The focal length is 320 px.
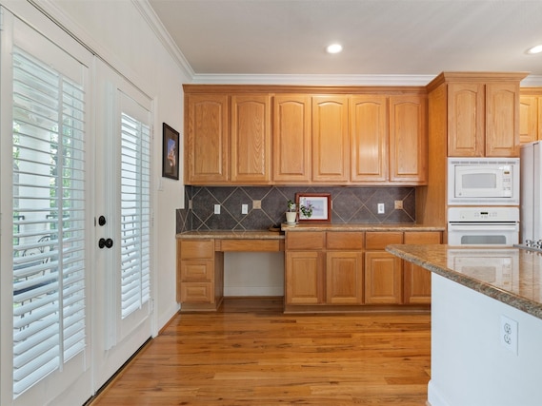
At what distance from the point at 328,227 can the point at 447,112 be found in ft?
5.30

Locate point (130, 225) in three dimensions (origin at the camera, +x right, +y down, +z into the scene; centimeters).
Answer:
(-96, 16, 222)

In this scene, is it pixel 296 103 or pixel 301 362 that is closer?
pixel 301 362

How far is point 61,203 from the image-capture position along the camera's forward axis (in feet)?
4.93

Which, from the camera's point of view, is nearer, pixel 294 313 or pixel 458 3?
pixel 458 3

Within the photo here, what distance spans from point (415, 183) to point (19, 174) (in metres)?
3.40

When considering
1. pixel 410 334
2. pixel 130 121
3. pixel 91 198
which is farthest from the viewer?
pixel 410 334

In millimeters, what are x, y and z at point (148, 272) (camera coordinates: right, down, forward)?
(-956, 542, 2516)

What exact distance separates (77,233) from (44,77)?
746 mm

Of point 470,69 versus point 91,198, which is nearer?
point 91,198

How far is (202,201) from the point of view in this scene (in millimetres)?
3825

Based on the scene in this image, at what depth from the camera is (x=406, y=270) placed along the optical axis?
3208 mm

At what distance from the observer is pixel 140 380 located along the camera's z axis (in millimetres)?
2047

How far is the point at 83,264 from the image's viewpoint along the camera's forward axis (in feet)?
5.57

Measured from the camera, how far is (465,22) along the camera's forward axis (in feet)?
8.29

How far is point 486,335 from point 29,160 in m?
1.97

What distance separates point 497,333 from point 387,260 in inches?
79.9

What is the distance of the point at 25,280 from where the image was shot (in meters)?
1.31

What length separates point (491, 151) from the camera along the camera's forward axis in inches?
122

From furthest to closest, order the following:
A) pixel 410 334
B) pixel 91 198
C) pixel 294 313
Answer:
1. pixel 294 313
2. pixel 410 334
3. pixel 91 198

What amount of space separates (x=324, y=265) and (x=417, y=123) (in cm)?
186

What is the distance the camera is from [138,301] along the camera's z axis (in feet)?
7.67

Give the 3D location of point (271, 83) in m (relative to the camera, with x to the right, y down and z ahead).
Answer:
(0.01, -1.35, 3.61)
